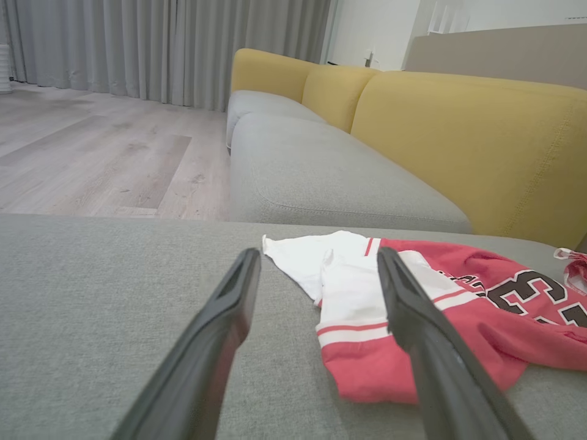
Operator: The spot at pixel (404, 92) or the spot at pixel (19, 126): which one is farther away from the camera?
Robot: spot at pixel (19, 126)
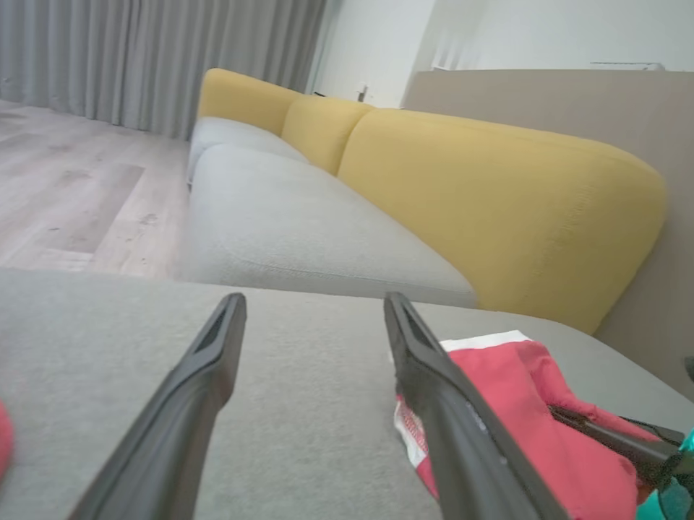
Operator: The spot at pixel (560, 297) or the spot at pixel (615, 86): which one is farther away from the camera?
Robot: spot at pixel (615, 86)
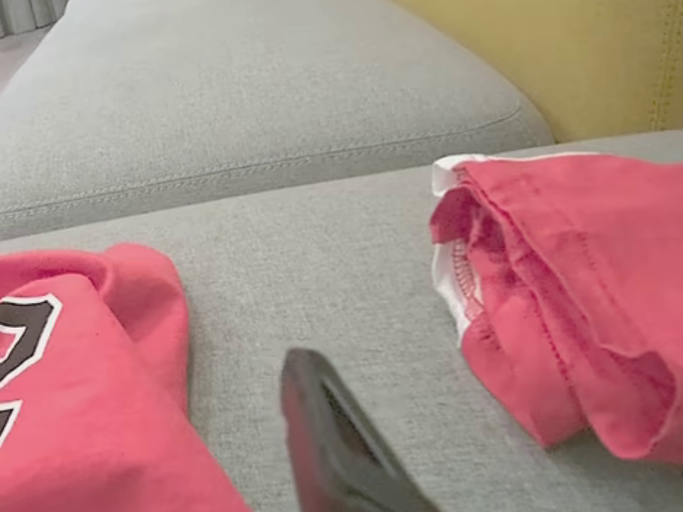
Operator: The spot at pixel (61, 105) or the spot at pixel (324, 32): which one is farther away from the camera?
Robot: spot at pixel (324, 32)
